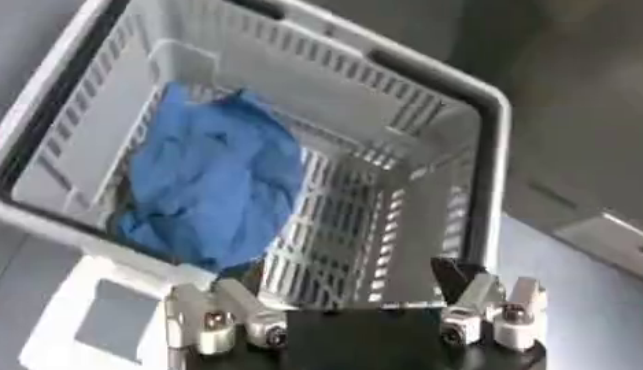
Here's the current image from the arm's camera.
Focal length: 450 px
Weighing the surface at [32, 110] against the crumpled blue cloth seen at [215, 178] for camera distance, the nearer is the surface at [32, 110].
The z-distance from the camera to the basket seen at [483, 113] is forty-eight centimetres.
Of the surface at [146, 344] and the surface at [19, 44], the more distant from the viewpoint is the surface at [19, 44].
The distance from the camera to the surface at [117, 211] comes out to fifty-five centimetres.
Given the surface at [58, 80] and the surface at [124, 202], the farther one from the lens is the surface at [124, 202].
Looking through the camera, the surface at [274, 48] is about fifty centimetres away.
